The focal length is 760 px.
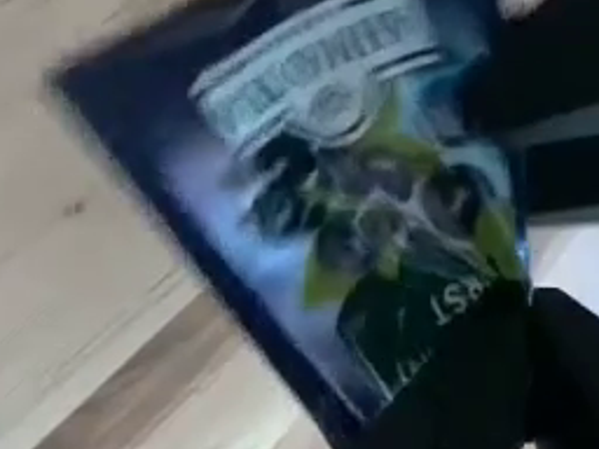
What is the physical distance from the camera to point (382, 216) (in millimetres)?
100

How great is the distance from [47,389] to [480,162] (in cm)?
9.3

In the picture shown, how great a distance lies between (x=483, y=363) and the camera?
0.077 metres

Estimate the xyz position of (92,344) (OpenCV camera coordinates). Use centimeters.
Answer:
(-3.7, 2.2, 15.4)

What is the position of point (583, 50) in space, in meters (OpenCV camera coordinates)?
(0.035, -0.022, 0.090)

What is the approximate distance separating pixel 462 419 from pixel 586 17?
54 mm

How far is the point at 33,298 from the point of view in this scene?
0.477 feet

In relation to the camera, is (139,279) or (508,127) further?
(139,279)

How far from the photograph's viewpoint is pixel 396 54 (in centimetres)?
9.7

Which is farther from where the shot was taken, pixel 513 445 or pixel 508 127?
pixel 508 127

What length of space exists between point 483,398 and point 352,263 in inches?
1.34

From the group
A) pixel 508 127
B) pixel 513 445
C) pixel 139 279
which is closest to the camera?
pixel 513 445

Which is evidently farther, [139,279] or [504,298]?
[139,279]

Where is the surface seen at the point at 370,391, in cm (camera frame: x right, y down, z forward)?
(1.0, 2.2, 10.0)

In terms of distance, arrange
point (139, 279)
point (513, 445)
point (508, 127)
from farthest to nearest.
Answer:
point (139, 279), point (508, 127), point (513, 445)

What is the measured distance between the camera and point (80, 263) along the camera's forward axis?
14.9cm

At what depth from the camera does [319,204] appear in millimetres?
100

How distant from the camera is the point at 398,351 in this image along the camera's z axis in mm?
99

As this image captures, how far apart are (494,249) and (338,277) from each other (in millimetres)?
21

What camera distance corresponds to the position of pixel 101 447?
0.158 metres

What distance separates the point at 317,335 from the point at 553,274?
0.588ft

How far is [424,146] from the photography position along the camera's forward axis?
3.88 inches
